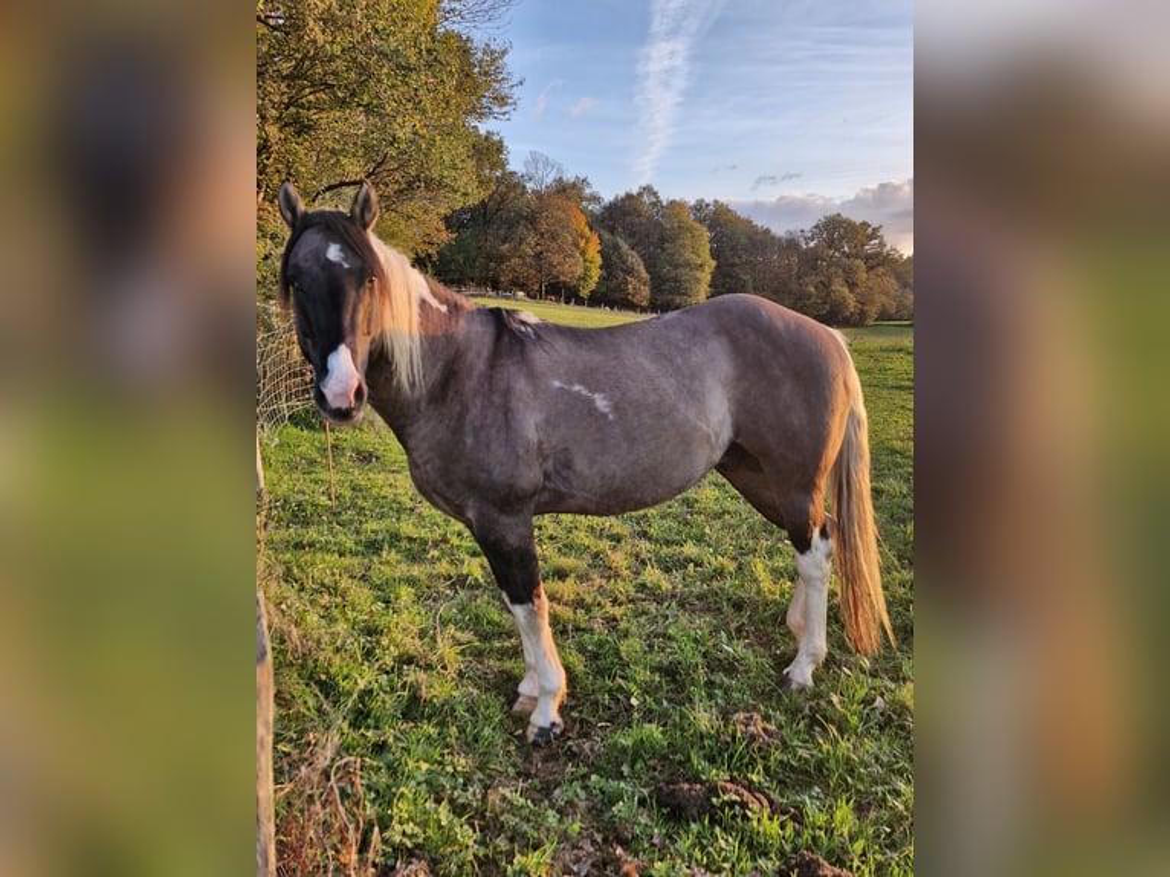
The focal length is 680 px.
Check the length of the horse seen at (590, 425).
A) 3.53 m B) 2.10 m
B)
How far into the scene is the horse seen at (590, 425), counting from the camera?
A) 1.26 m B) 2.24 m
B)
